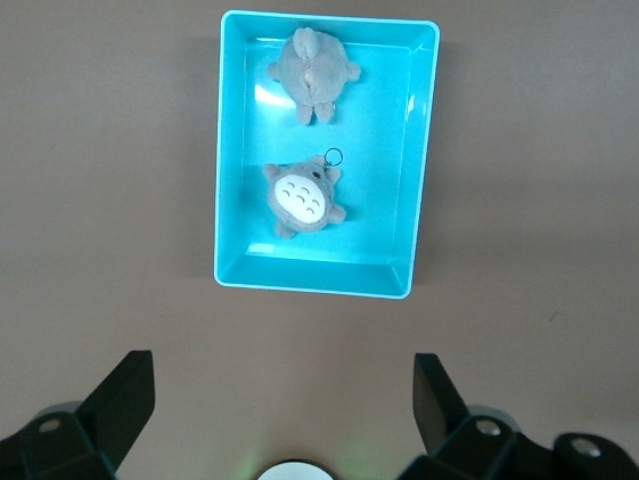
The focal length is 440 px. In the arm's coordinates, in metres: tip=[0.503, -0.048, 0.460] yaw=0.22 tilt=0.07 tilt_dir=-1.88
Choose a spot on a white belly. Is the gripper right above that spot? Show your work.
White belly: pixel (305, 198)
Going straight down, the gripper lands at: (315, 213)
Offset right in the picture: about -0.011 m
Offset up in the picture: about 0.018 m
Picture right, in the arm's axes = (cos(yaw), sin(yaw)) = (cos(0.22), sin(0.22)) = (0.976, 0.218)
Picture up, in the arm's axes = (-sin(yaw), cos(yaw)) = (-0.218, 0.976)
Move = offset right * picture right + offset up * picture up = -0.011 * (0.976, 0.218) + 0.018 * (-0.218, 0.976) = (-0.015, 0.015) m
Goal = tip + move = (0.503, -0.048) + (-0.015, 0.015) = (0.488, -0.033) m
Distance to move = sqrt((-0.015)^2 + 0.015^2) = 0.021 m
Lined up (within 0.02 m)? 0.021 >= 0.02, so no
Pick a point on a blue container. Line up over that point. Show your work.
Blue container: pixel (232, 151)
Going straight down, the gripper lands at: (315, 213)
Offset right in the picture: about -0.105 m
Offset up in the picture: about 0.078 m
Picture right, in the arm's axes = (cos(yaw), sin(yaw)) = (cos(0.22), sin(0.22)) = (0.976, 0.218)
Picture up, in the arm's axes = (-sin(yaw), cos(yaw)) = (-0.218, 0.976)
Move = offset right * picture right + offset up * picture up = -0.105 * (0.976, 0.218) + 0.078 * (-0.218, 0.976) = (-0.119, 0.053) m
Goal = tip + move = (0.503, -0.048) + (-0.119, 0.053) = (0.384, 0.005) m
Distance to move = sqrt((-0.119)^2 + 0.053^2) = 0.130 m
Lined up before the move (within 0.02 m)? 0.130 >= 0.02, so no
